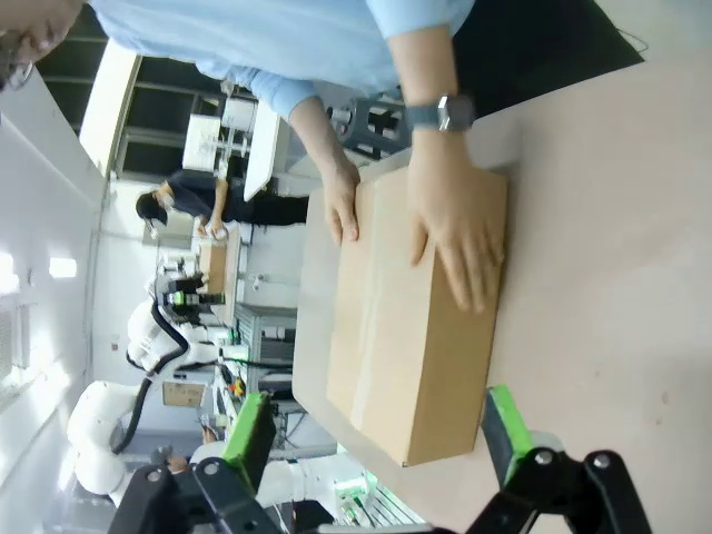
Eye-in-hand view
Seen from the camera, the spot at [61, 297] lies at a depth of 354.3 centimeters.
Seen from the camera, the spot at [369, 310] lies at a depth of 53.8 centimeters.
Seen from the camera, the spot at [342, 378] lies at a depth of 59.3 centimeters.
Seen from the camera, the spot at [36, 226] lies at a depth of 263.1 centimeters.
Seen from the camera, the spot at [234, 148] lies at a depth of 435.4 centimeters.
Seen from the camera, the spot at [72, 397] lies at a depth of 389.4 centimeters.
